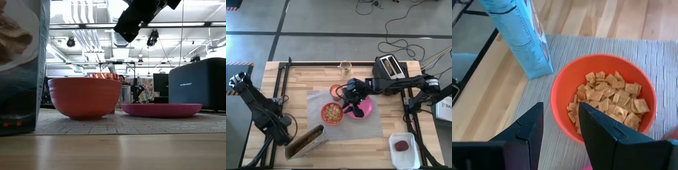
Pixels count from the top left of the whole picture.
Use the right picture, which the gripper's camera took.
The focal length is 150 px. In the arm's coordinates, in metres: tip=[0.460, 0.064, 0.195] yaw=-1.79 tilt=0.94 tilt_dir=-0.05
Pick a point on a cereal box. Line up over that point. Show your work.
Cereal box: at (521, 35)
Spot straight below the gripper: (580, 152)
Offset right in the image ≈ -0.060 m
Offset up in the image ≈ 0.135 m
Image right, in the arm's axes = (cos(yaw), sin(yaw)) = (cos(-1.79), sin(-1.79)) = (-0.217, -0.976)
Image up, in the arm's axes = (-sin(yaw), cos(yaw)) = (0.976, -0.217)
Move = offset right × image right + offset up × image up = -0.060 × (-0.217, -0.976) + 0.135 × (0.976, -0.217) = (0.145, 0.029) m
Target = tip + move = (0.460, 0.064) + (0.145, 0.029) = (0.605, 0.093) m
Length of the move = √(0.145² + 0.029²) = 0.148 m
Lined up before moving (within 0.02 m)? 0.148 ≥ 0.02, so no
